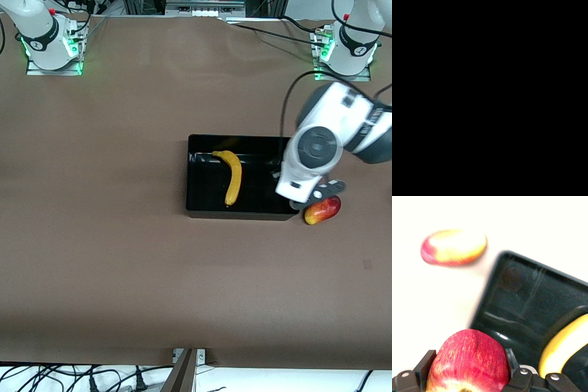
How far does the small red apple located at (469, 363) lie from the point of view of this shot?
A. 189 mm
B. 86 mm
C. 127 mm
Answer: C. 127 mm
What distance is there between the small red apple located at (469, 363) and the spot at pixel (499, 260)?
A. 365 mm
B. 210 mm
Answer: B. 210 mm
Where along the depth axis is the spot at pixel (432, 337), counting from the camera?
A. 392 mm
B. 267 mm
Answer: A. 392 mm
Let me know the depth of the spot at pixel (392, 334).
A. 1797 mm
B. 682 mm
C. 1107 mm
D. 420 mm
Answer: D. 420 mm
distance camera the spot at pixel (449, 353)
A. 551 mm
B. 277 mm
C. 1097 mm
D. 139 mm
Answer: D. 139 mm
Need to know the nearer one: the spot at pixel (499, 260) or the spot at pixel (454, 312).
A. the spot at pixel (499, 260)
B. the spot at pixel (454, 312)
Answer: A. the spot at pixel (499, 260)
How far away from the viewer does the spot at pixel (563, 237) sit?
A. 164 mm
B. 266 mm
C. 695 mm
D. 430 mm
Answer: B. 266 mm
Is distance camera to the spot at pixel (543, 291) smaller than 700 mm?
A. Yes
B. No
Answer: A. Yes
